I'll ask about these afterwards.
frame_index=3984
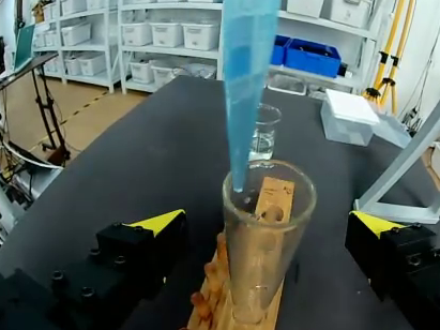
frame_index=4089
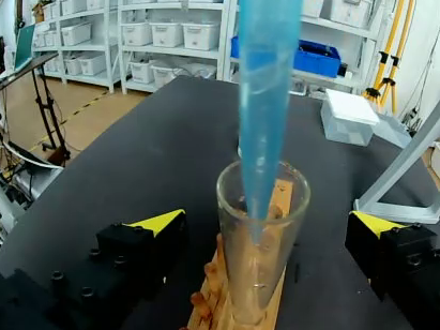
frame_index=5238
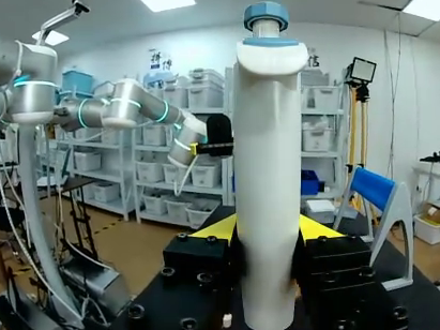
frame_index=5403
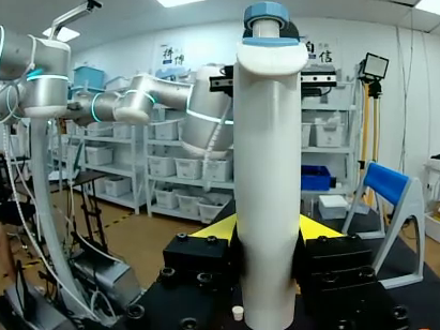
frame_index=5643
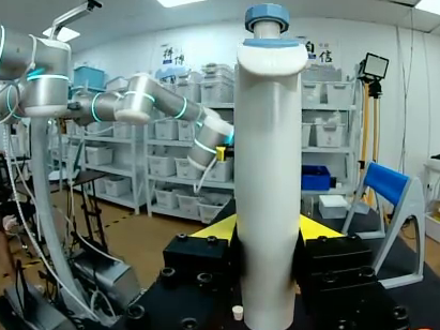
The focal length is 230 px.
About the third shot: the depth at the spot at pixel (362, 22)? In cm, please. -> I'd estimate 203.5 centimetres.
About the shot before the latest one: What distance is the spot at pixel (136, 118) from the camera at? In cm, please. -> About 77.6 centimetres from the camera.
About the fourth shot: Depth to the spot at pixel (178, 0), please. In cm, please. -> Around 213.4 centimetres.
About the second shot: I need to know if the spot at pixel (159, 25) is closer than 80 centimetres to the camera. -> no
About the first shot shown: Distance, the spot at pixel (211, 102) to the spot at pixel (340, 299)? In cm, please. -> Roughly 47.9 centimetres.
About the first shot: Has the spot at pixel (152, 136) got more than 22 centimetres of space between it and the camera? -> yes
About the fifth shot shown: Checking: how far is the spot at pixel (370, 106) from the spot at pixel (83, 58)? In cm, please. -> Close to 511.6 centimetres.
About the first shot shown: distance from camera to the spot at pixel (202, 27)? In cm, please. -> I'd estimate 160.4 centimetres.
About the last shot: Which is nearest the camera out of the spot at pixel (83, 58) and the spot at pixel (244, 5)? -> The spot at pixel (244, 5) is nearer the lens.
